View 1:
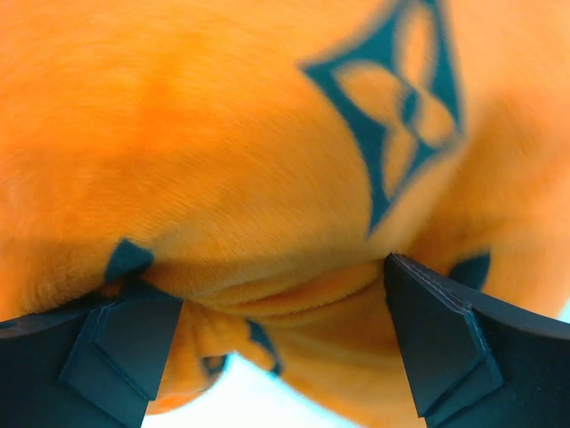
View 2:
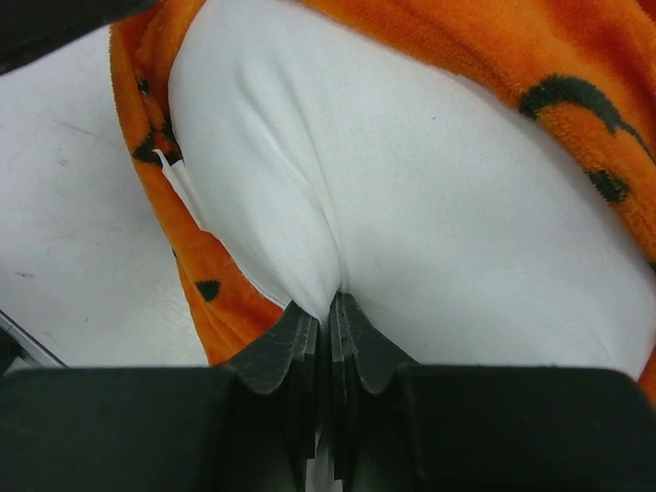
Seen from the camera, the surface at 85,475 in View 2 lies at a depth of 2.8cm.
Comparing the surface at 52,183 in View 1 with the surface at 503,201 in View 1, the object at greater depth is the surface at 503,201 in View 1.
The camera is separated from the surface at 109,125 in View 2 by 35.7cm.
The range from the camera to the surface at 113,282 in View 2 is 34.5cm.
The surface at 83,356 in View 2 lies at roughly 34.2cm from the camera.
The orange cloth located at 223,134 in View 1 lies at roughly 10.2cm from the camera.
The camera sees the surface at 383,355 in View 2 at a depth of 8.6cm.
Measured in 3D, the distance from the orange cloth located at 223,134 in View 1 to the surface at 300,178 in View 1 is 2.7cm.
